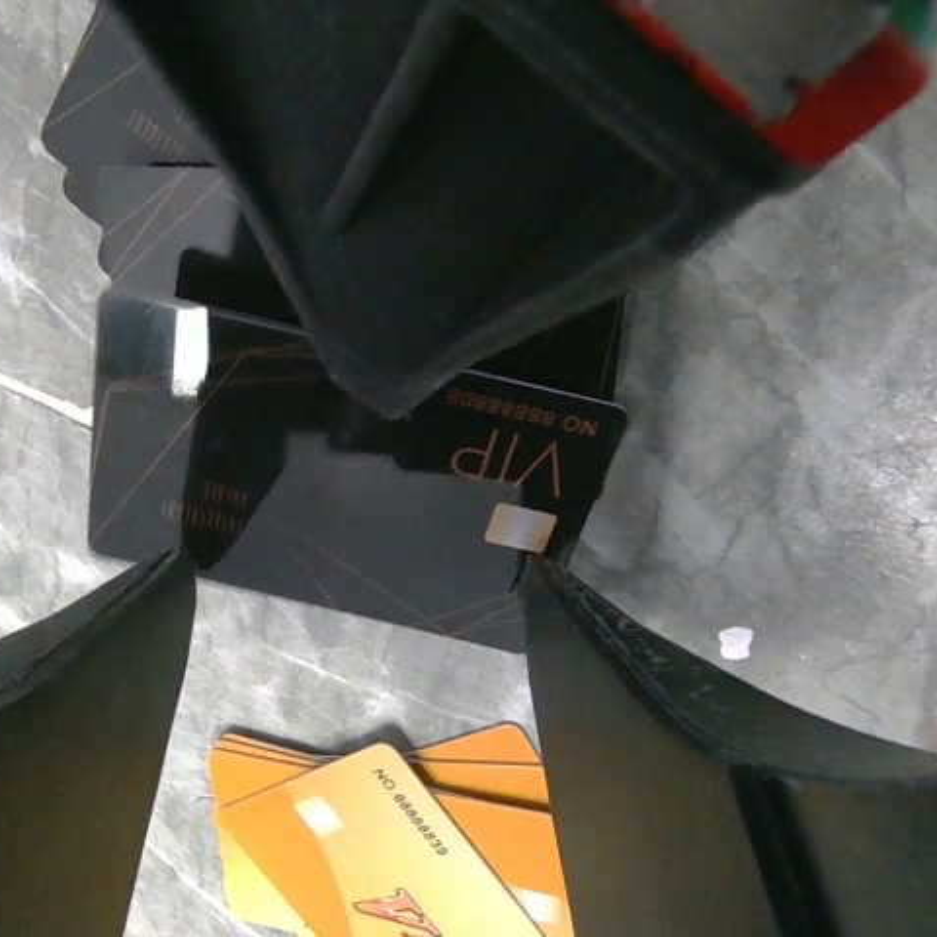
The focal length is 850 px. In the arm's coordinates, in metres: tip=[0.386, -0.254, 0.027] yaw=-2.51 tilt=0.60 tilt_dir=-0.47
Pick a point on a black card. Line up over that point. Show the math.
Black card: at (354, 512)
Spot straight below the gripper: (355, 572)
Offset right in the image ≈ 0.002 m
Offset up in the image ≈ 0.013 m
Image right, in the arm's axes = (cos(yaw), sin(yaw)) = (cos(-2.51), sin(-2.51)) = (-0.807, -0.590)
Image up, in the arm's axes = (-sin(yaw), cos(yaw)) = (0.590, -0.807)
Move = offset right · image right + offset up · image up = 0.002 · (-0.807, -0.590) + 0.013 · (0.590, -0.807) = (0.006, -0.012) m
Target = tip + move = (0.386, -0.254) + (0.006, -0.012) = (0.392, -0.266) m
Distance to move = √(0.006² + (-0.012)²) = 0.013 m
Lined up before the move (within 0.02 m)? 0.013 < 0.02, so yes
